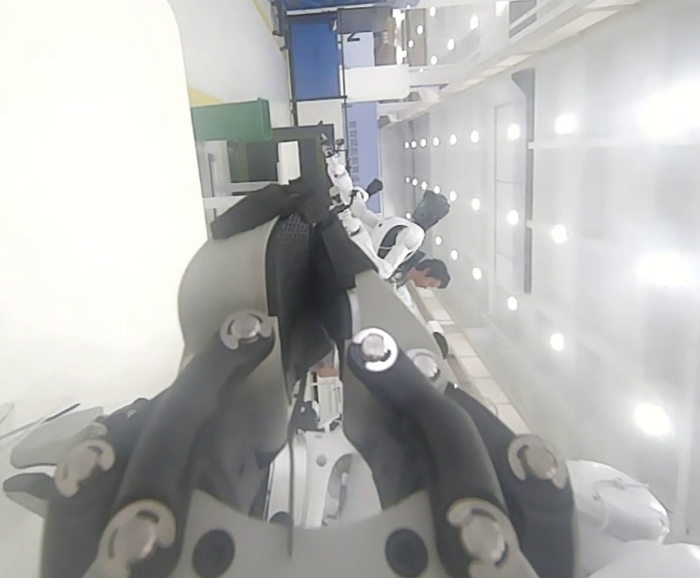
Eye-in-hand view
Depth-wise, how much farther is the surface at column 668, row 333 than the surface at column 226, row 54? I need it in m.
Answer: 1.06 m
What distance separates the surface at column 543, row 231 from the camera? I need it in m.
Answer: 5.58 m
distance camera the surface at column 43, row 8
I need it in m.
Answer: 0.34 m
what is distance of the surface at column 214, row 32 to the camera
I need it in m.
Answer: 3.07 m
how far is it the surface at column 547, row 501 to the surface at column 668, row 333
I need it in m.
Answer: 5.20 m
